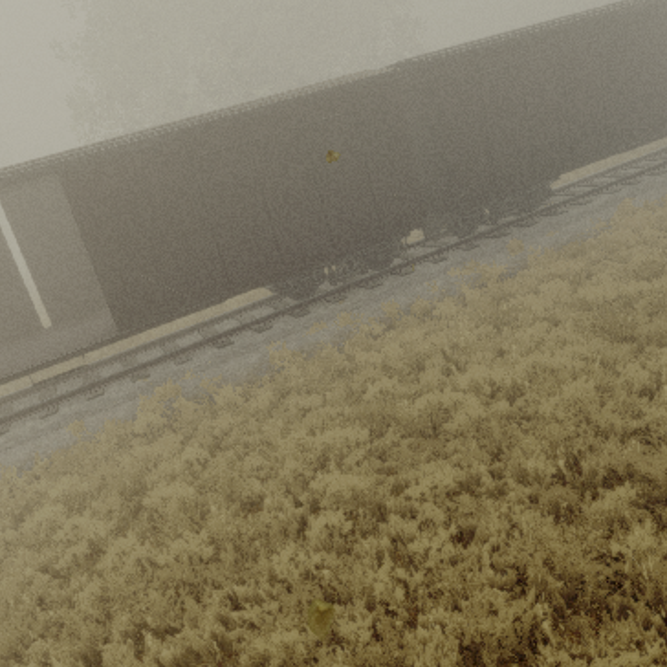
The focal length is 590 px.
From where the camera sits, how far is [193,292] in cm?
1248

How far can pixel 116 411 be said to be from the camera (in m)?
11.8

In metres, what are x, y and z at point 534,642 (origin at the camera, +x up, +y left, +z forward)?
(-2.81, -1.80, 5.50)

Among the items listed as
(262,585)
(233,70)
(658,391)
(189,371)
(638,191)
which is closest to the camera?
(262,585)

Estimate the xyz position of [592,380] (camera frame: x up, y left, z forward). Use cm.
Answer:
(-63, -345, 828)

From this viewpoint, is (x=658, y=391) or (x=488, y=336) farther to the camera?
(x=488, y=336)

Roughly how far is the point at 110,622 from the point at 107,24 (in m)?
32.6

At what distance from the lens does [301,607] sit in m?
6.10

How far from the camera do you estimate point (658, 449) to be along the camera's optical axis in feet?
23.7

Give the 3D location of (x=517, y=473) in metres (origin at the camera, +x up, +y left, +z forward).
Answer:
(-1.75, -2.26, 7.54)

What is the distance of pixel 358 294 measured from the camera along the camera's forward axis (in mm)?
14857

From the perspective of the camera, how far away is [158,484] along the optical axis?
8.75 metres

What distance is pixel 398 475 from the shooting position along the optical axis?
7.95 metres

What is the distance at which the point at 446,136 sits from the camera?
14.7 metres

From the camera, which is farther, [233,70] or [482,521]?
[233,70]

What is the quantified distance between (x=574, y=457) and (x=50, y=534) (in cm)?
733

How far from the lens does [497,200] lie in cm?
1642

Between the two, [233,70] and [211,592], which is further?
[233,70]

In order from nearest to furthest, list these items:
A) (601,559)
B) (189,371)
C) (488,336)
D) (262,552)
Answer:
(601,559) → (262,552) → (488,336) → (189,371)

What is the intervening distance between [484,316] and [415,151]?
5829 mm

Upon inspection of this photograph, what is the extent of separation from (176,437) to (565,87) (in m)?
13.5

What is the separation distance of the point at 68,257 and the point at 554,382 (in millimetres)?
11519

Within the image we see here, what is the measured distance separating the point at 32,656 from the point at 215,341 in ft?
27.3
